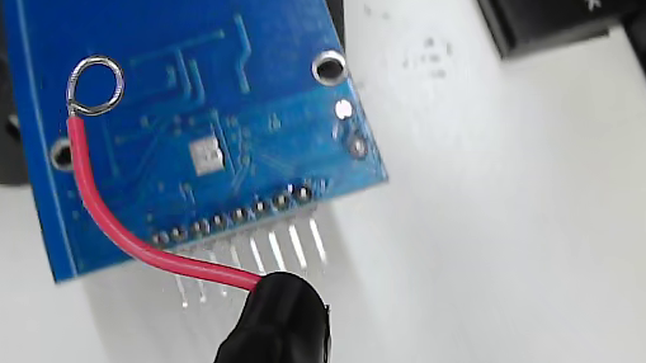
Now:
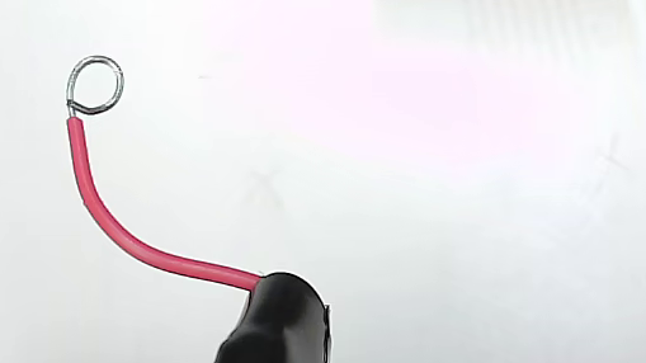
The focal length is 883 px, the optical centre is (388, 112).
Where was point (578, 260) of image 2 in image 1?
out of view
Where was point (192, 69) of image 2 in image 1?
out of view
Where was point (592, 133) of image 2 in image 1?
out of view
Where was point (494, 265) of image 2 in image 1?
out of view
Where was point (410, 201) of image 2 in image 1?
out of view
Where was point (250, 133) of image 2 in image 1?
out of view
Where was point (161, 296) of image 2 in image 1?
out of view
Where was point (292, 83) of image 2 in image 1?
out of view
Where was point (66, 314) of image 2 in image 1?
out of view
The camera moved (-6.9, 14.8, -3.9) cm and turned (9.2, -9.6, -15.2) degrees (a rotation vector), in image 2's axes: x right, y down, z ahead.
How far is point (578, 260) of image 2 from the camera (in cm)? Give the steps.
Same point in image 1: out of view, so can't triangulate
Depth by eye ~ 25.8 cm
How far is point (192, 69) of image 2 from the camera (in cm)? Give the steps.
Same point in image 1: out of view, so can't triangulate
Depth by eye ~ 28.8 cm
